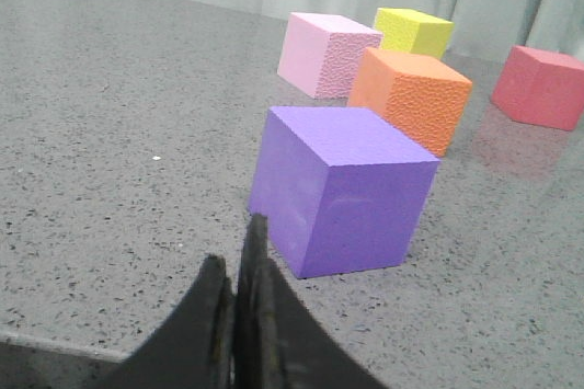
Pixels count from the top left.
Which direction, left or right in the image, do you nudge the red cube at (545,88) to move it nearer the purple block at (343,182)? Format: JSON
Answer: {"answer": "left"}
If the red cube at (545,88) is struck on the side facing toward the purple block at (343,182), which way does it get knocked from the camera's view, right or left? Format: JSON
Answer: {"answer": "right"}
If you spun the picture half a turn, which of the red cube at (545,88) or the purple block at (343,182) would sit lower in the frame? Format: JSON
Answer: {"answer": "the red cube"}
